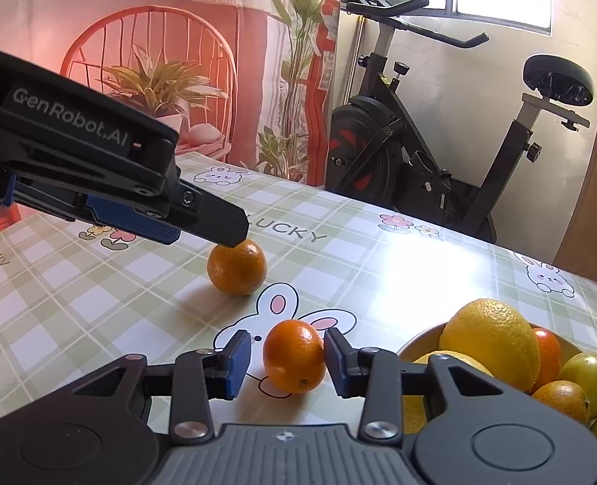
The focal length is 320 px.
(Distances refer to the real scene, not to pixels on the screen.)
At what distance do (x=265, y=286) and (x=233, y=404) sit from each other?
0.349 feet

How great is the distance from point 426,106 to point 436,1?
0.55 m

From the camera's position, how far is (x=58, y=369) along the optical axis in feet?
0.50

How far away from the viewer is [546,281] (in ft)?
0.92

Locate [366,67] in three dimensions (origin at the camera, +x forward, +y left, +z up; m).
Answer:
(1.046, -0.254, 0.641)

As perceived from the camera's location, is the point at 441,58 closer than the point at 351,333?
No

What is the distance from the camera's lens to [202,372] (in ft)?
0.26

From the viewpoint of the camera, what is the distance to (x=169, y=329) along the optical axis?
0.652ft

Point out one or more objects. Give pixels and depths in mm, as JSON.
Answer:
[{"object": "lemon", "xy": [491, 344], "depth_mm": 137}]

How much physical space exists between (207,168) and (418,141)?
2.408 feet

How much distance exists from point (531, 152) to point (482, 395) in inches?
34.15

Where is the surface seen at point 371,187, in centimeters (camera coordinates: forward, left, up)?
(117.2, -27.0, 20.4)

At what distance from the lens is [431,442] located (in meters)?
0.05

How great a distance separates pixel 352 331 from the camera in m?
0.21

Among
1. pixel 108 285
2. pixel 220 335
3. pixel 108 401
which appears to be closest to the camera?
pixel 108 401

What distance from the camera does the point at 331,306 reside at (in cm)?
23.3

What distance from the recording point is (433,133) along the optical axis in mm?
1211

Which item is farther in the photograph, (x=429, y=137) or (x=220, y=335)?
(x=429, y=137)
